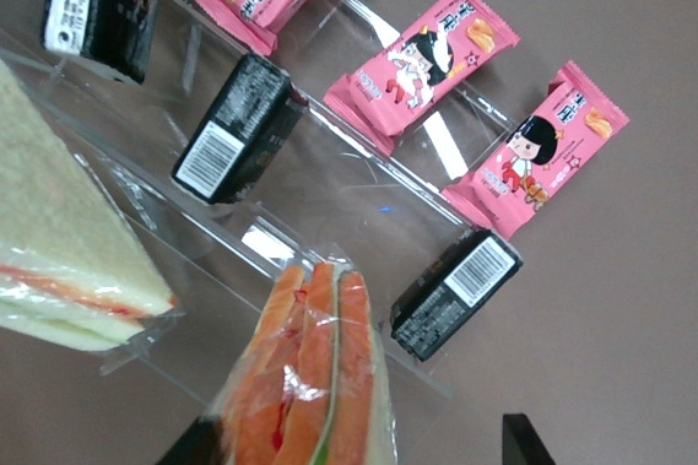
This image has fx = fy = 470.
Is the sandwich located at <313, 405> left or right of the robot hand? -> Left.
